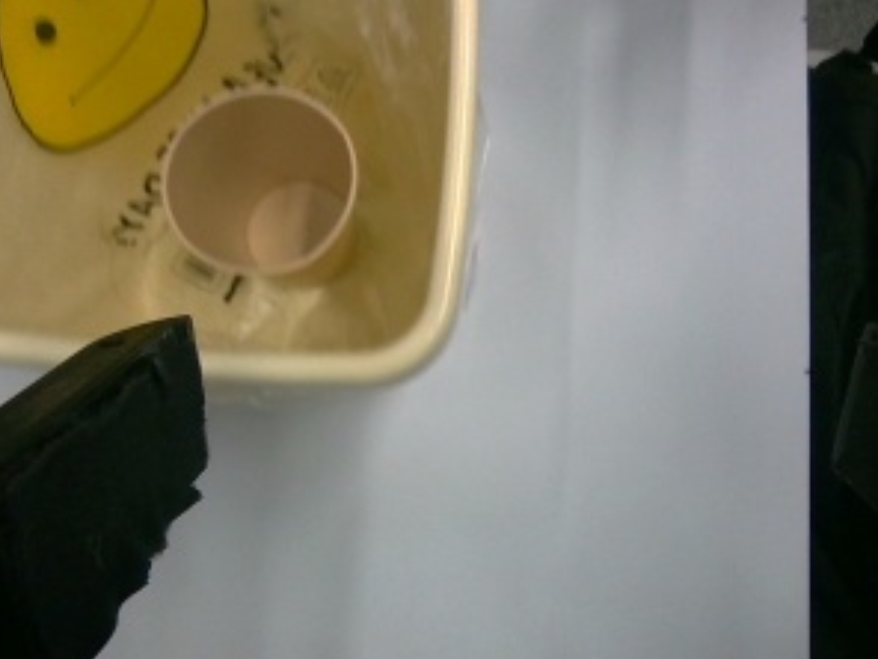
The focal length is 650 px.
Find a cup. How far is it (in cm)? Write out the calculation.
Position in the image: (262, 188)
Edge pixels: (164, 184), (354, 184)
Apparent size = 354 - 164 = 190 px
Real size ≈ 8.5 cm
Distance from the camera = focal length · real size / apparent size = 650 · 8.5 / 190 = 29.1 cm
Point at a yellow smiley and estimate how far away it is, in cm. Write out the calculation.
Position in the image: (87, 37)
Edge pixels: (1, 57), (191, 57)
Apparent size = 191 - 1 = 190 px
Real size ≈ 6.4 cm
Distance from the camera = focal length · real size / apparent size = 650 · 6.4 / 190 = 21.9 cm
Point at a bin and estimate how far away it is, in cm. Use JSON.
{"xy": [274, 328], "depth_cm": 31.6}
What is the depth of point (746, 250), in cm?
34.0
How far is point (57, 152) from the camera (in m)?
0.237
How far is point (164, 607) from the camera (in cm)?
30.2
